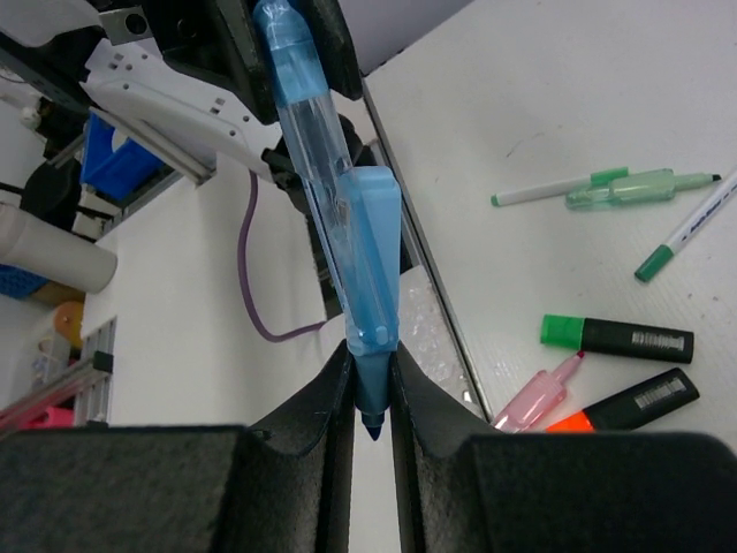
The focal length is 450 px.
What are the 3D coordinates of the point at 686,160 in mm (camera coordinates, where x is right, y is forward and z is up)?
(260, 376, 103)

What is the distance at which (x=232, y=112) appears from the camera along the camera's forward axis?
1.356 feet

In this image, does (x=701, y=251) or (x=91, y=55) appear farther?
(x=91, y=55)

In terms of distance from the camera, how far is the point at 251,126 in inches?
16.19

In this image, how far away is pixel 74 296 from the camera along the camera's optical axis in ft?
7.352

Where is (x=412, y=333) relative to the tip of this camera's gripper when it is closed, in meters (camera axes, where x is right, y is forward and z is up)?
(0.035, 0.289, -0.030)

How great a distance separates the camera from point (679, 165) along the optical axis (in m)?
0.377

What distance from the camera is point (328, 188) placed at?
0.356 ft

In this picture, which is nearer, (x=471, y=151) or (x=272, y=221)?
(x=471, y=151)

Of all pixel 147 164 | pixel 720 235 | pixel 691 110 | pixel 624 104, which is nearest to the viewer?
pixel 720 235

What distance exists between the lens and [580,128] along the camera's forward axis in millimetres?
438

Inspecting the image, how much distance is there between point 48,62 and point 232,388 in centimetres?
37.0

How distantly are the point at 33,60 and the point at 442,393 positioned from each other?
1.602 ft

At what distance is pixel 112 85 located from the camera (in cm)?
41.3

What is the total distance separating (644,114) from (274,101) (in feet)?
1.415

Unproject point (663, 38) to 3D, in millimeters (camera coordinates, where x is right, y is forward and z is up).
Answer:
(276, 431, 236)

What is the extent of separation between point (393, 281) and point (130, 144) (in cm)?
96.5

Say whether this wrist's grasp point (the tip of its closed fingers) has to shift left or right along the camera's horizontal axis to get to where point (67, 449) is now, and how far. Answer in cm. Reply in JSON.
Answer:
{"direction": "left", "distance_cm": 2.2}

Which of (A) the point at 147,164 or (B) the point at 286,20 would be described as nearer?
(B) the point at 286,20

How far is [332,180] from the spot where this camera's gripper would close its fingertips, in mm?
60

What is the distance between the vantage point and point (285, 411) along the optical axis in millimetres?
87

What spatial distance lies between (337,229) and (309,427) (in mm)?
51

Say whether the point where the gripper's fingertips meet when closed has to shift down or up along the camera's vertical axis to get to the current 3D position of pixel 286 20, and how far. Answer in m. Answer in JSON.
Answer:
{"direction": "up", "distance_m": 0.071}

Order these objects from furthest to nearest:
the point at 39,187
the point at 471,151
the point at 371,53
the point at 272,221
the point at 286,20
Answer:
the point at 39,187, the point at 371,53, the point at 272,221, the point at 471,151, the point at 286,20

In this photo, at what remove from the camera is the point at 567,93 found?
46.2 centimetres

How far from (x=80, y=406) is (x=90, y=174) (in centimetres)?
50.1

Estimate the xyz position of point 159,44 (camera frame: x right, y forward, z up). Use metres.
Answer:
(-0.067, 0.138, 0.074)
